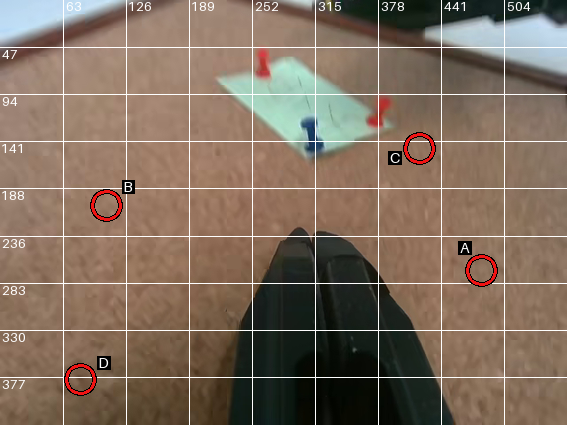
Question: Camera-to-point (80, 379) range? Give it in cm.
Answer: 7.9

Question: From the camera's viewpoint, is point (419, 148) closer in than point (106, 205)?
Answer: No

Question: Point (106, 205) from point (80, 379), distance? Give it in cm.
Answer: 5.5

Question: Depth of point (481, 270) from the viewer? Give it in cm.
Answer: 10.8

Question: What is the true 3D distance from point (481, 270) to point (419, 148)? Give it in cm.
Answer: 6.2

